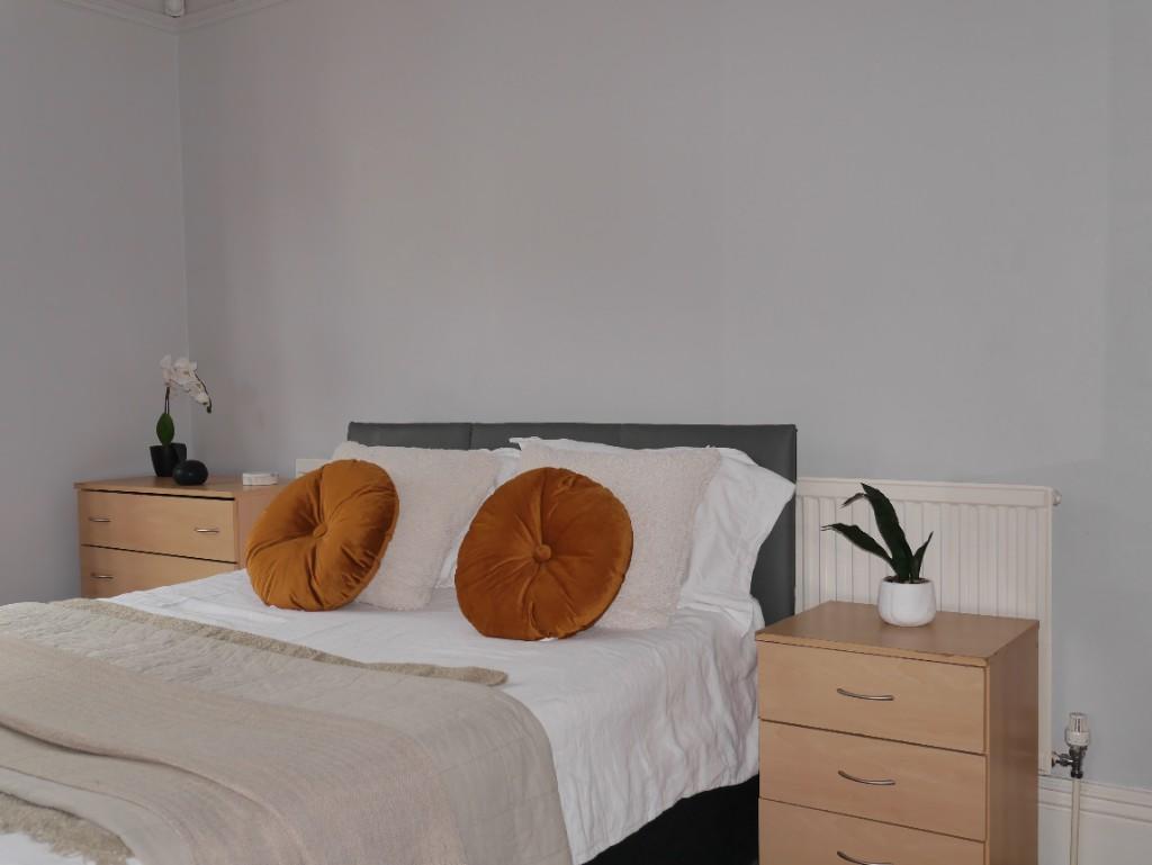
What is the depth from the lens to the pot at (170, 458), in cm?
407.1
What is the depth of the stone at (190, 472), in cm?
372.4
